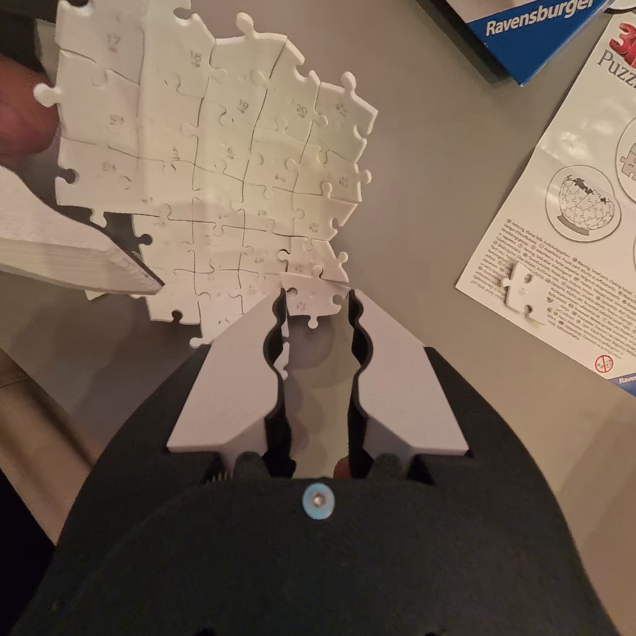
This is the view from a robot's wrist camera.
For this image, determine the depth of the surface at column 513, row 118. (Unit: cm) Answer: ~16.9 centimeters
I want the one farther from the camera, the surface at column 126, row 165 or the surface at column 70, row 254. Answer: The surface at column 126, row 165
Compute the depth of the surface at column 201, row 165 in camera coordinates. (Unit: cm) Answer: ~12.0 centimeters
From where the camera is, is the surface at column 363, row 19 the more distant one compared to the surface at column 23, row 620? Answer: Yes
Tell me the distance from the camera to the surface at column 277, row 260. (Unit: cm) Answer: ~15.0 centimeters
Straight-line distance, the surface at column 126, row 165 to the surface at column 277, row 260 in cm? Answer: ~7.4 centimeters
